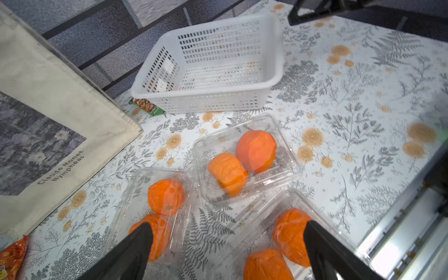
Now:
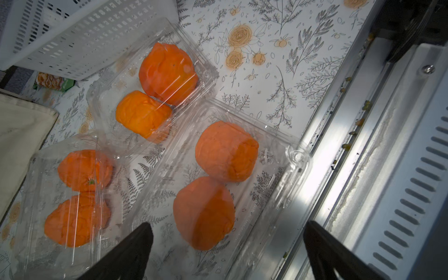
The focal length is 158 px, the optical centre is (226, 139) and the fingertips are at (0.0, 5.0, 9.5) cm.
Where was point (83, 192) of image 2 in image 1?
[162, 214]
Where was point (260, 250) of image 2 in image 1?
out of view
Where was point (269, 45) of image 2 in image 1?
[337, 155]
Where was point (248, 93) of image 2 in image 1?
[314, 186]
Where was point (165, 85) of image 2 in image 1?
[260, 163]
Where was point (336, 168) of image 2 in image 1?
out of view
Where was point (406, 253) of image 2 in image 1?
out of view
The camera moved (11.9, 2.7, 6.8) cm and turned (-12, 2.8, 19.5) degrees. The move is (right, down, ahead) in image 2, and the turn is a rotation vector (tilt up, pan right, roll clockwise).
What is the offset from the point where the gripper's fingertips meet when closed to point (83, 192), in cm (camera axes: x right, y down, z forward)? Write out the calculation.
Same point in image 1: (162, 214)
Lens distortion: small
With the camera's turn undone = (162, 214) rotated by (12, -2.8, -19.5) degrees = (180, 195)
Shift in x = 180 - 83 = 97 px
Pixels from centre = 180 - 226 = -46 px
Depth = (focal length × move right - pixels from centre × move ahead) / shift = (158 × 11.9 - (-46) × 6.8) / 97 = (1880.2 - (-312.8)) / 97 = 2193 / 97 = 22.6 cm
Right of the camera ≈ -20.5 cm
Down from the camera ≈ 7.1 cm
Offset = (right, down, depth) - fingertips = (-20.5, 7.1, 22.6) - (0.0, 5.0, 9.5) = (-20.5, 2.1, 13.1) cm
Between the fingers? no
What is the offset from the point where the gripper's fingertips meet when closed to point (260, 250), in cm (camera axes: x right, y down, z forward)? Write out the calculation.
Same point in image 1: out of view, so can't triangulate
Estimated depth ≈ 17.8 cm
Right of the camera ≈ 3.8 cm
Down from the camera ≈ 11.8 cm
Offset = (right, down, depth) - fingertips = (3.8, 11.8, 17.8) - (0.0, 5.0, 9.5) = (3.8, 6.8, 8.3) cm
Between the fingers? no
